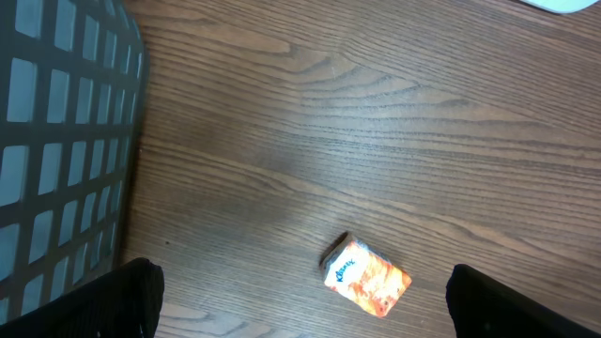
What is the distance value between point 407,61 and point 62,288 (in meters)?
0.333

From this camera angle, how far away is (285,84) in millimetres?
295

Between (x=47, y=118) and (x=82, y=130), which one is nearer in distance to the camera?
(x=47, y=118)

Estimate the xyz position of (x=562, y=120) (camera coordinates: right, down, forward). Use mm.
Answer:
(270, -52, 314)

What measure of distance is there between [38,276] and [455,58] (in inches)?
14.49

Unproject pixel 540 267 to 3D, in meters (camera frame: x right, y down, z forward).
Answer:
(0.262, 0.107, 0.332)

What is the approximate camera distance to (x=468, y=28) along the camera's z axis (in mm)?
298

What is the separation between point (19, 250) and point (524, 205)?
41.4 centimetres

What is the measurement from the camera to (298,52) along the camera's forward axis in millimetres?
292

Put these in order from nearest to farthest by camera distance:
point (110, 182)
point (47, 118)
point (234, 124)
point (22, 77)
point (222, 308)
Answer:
point (22, 77)
point (47, 118)
point (110, 182)
point (234, 124)
point (222, 308)

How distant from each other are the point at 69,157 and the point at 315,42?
0.727 feet

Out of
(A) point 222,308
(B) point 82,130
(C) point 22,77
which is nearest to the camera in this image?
(C) point 22,77

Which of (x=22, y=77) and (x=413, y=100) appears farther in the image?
(x=413, y=100)

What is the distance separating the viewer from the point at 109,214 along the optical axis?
0.250m

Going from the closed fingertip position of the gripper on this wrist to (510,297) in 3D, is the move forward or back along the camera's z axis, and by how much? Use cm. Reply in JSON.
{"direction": "back", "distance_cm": 2.4}

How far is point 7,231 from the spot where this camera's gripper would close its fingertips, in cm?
13.9

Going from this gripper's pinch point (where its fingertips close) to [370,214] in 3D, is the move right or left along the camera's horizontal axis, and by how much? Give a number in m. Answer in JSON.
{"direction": "right", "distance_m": 0.071}

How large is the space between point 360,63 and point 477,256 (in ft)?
0.786

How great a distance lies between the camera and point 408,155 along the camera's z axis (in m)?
0.310

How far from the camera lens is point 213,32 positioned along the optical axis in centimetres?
28.6

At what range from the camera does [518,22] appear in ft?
0.985

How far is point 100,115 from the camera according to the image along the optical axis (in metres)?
0.199

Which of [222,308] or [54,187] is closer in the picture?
[54,187]

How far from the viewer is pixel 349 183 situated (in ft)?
1.016

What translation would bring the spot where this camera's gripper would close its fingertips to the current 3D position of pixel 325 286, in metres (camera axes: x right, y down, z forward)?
(0.025, 0.089, 0.226)

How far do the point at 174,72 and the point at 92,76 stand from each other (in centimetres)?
11.5

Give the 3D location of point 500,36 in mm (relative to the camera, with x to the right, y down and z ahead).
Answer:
(198, -134, 301)
